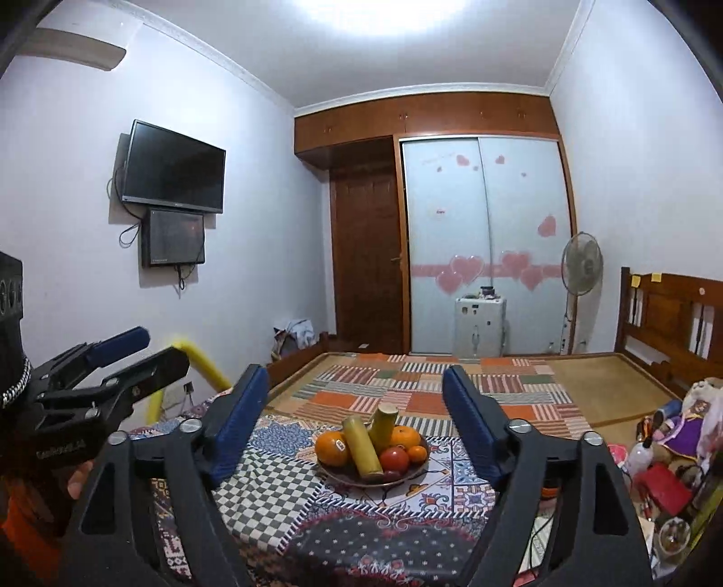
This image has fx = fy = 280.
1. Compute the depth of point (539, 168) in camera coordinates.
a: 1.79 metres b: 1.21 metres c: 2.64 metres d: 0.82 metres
a: 1.79 metres
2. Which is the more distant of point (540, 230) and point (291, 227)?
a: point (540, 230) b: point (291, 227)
b: point (291, 227)
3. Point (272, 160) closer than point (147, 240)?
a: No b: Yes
a: No
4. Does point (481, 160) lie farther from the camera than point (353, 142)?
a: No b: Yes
a: No
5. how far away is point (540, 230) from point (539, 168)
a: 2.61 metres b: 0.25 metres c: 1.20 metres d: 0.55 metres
d: 0.55 metres
